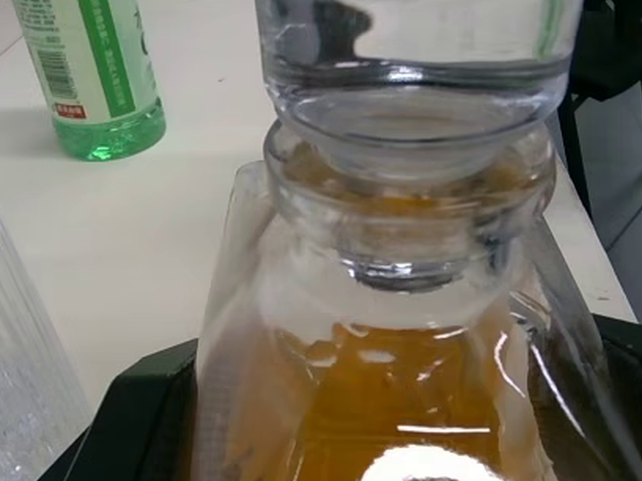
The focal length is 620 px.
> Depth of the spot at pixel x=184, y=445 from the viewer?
7.0 cm, roughly.
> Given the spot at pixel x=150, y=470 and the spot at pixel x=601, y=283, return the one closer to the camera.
The spot at pixel x=150, y=470.
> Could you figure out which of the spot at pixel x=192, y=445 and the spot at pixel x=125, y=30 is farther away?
It's the spot at pixel x=125, y=30.
